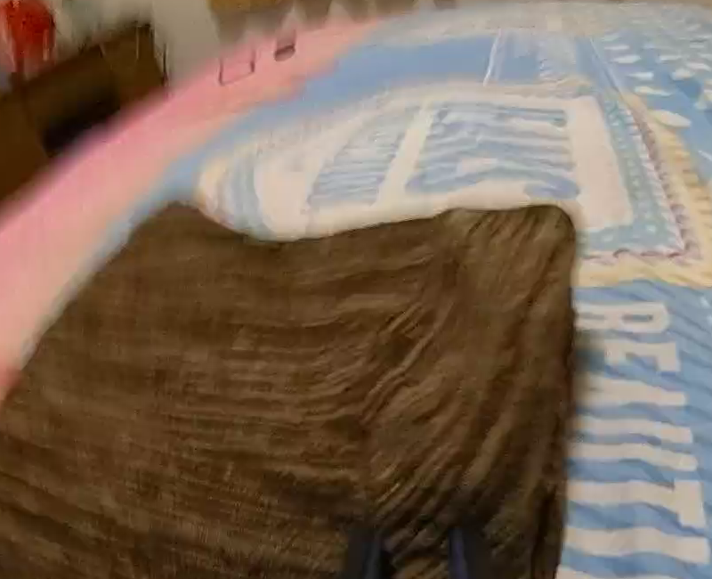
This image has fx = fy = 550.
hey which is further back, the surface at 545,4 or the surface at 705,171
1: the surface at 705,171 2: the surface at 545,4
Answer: 2
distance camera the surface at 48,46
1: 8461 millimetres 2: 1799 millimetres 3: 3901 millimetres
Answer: 2
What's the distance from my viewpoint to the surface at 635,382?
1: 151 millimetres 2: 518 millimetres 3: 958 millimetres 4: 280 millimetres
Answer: 1
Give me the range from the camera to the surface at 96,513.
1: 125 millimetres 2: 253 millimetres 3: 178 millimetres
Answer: 1
